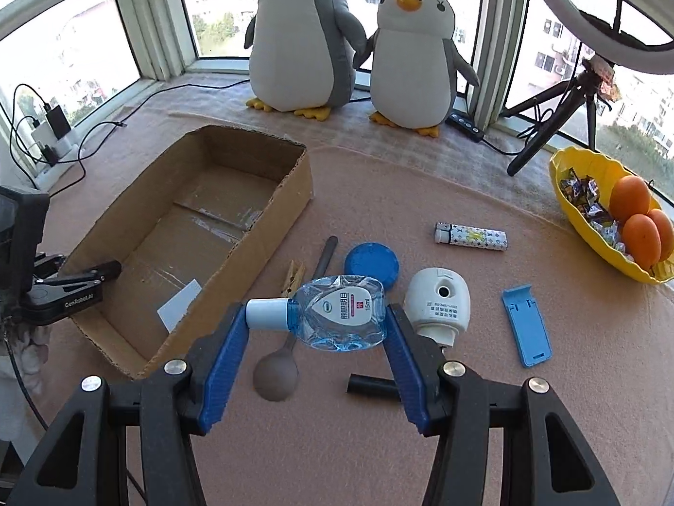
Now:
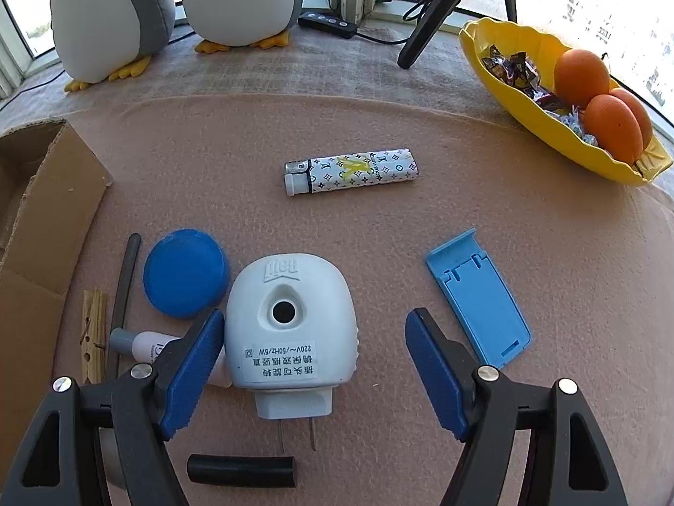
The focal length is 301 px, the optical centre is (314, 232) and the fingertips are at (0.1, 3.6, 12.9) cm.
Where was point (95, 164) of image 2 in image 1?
[310, 181]
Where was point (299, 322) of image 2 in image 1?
[451, 296]
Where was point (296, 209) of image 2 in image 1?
[439, 251]
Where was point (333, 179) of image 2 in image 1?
[462, 239]
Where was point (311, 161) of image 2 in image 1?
[451, 225]
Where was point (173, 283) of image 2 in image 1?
[366, 271]
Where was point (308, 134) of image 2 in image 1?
[448, 208]
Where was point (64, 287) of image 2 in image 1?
[270, 255]
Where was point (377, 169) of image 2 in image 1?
[486, 239]
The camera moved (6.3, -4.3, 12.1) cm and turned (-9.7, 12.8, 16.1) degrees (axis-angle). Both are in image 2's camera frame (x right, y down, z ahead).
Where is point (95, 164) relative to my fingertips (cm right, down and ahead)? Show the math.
Same point in image 1: (310, 181)
Lens distortion: too large to triangulate
Depth by eye: about 16.8 cm
Right of the camera: about -15.6 cm
Down from the camera: about -4.8 cm
From the fingertips = (right, down, depth) - fingertips = (-15.6, -4.8, 16.8) - (0.1, 3.6, 12.9) = (-15.7, -8.4, 3.9) cm
Would closing now pinch that exact spot? no
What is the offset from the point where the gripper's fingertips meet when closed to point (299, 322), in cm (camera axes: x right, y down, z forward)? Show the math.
Same point in image 1: (451, 296)
Lens distortion: large, but it has little effect on this depth
With the camera's turn undone = (451, 296) rotated by (9.7, -12.8, -16.1) degrees = (380, 214)
Disparity in y = 214 - 322 = -108 px
Pixels from centre = 214 - 232 = -18 px
Depth = (focal length * move down - pixels from centre * move ahead) / disparity = (301 * (-4.3) - (-18) * 12.1) / (-108) = (-1294.3 - (-217.8)) / (-108) = -1076.5 / (-108) = 10.0 cm
Right of the camera = (x - centre x) * depth / focal length = (299 - 314) * 10.0 / 301 = -0.5 cm
Down from the camera = (y - centre y) * depth / focal length = (322 - 232) * 10.0 / 301 = 3.0 cm
From the fingertips = (right, down, depth) - fingertips = (-0.5, 3.0, 10.0) - (0.1, 3.6, 12.9) = (-0.6, -0.6, -2.9) cm
Would closing now pinch that exact spot? maybe
